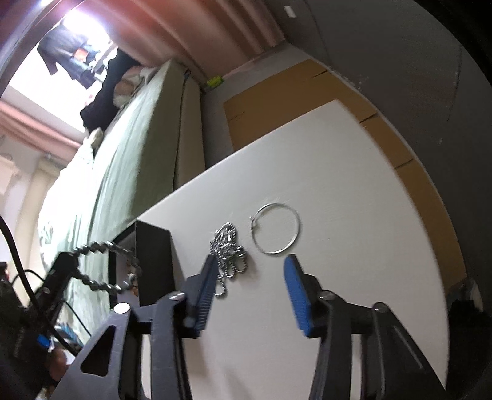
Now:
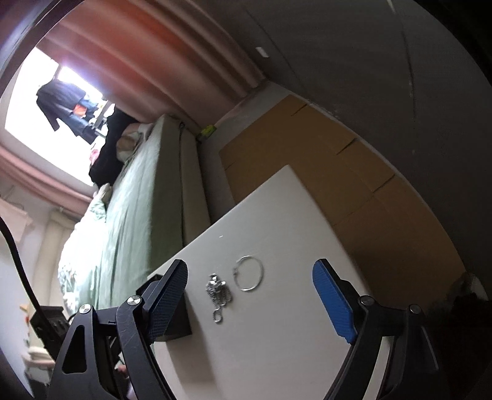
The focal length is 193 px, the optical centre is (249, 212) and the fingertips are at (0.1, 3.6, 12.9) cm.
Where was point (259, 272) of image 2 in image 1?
[294, 228]
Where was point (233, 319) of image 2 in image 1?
[243, 293]
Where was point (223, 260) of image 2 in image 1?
[233, 209]
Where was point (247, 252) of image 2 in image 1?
[274, 198]
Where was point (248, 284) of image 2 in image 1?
[275, 244]
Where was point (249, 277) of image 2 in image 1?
[277, 234]
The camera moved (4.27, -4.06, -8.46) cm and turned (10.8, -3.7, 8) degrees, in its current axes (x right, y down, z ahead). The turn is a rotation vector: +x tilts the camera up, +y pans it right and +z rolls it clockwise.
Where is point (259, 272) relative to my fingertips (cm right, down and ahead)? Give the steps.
Same point in image 1: (294, 228)
Lens distortion: small
Without the rotation = (294, 228) rotated by (-10.8, 3.7, -8) degrees = (314, 258)
Shift in x = 314 - 259 = 55 px
Pixels from centre = 314 - 249 = 65 px
Depth = (focal length * move right - pixels from centre * move ahead) / shift = (193 * 4.27 - 65 * (-8.46)) / 55 = (824.11 - (-549.9)) / 55 = 1374.01 / 55 = 25.0 cm
Right of the camera ~ 1.3 cm
Down from the camera ~ 8.1 cm
From the fingertips = (right, down, depth) - fingertips = (1.3, 8.1, 25.0) - (0.1, 3.6, 12.9) = (1.2, 4.5, 12.1) cm
Between the fingers? no
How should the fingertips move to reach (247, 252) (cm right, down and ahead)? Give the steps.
Same point in image 1: (274, 198)
Lens distortion: small
Without the rotation = (274, 198) rotated by (-10.8, 3.7, -8) degrees = (287, 230)
Shift in x = 287 - 247 = 40 px
Pixels from centre = 287 - 249 = 38 px
Depth = (focal length * move right - pixels from centre * move ahead) / shift = (193 * 4.27 - 38 * (-8.46)) / 40 = (824.11 - (-321.48)) / 40 = 1145.59 / 40 = 28.6 cm
Right of the camera ~ -0.2 cm
Down from the camera ~ 6.1 cm
From the fingertips = (right, down, depth) - fingertips = (-0.2, 6.1, 28.6) - (0.1, 3.6, 12.9) = (-0.3, 2.5, 15.7) cm
Between the fingers? no
